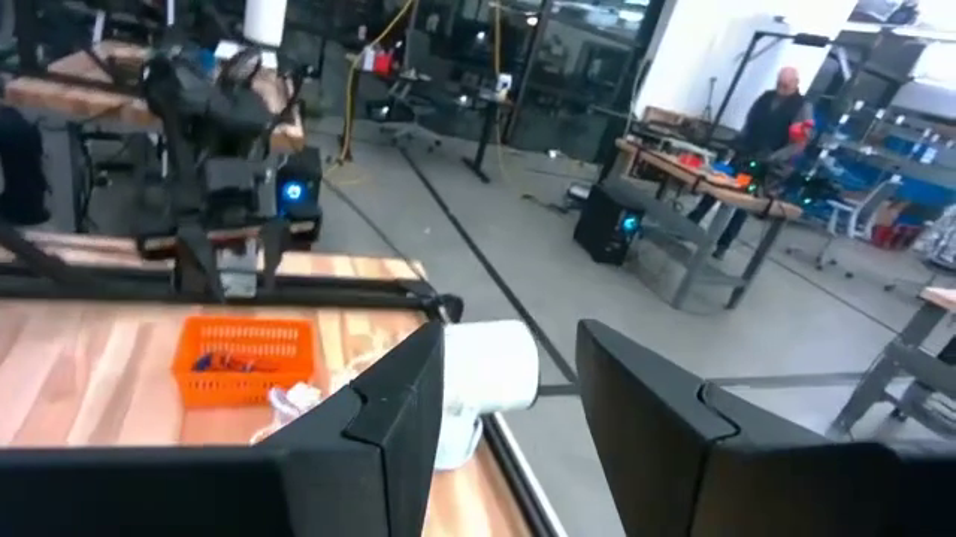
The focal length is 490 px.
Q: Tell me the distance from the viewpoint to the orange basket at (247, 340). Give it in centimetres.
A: 63.8 cm
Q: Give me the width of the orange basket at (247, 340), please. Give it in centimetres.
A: 16.0 cm
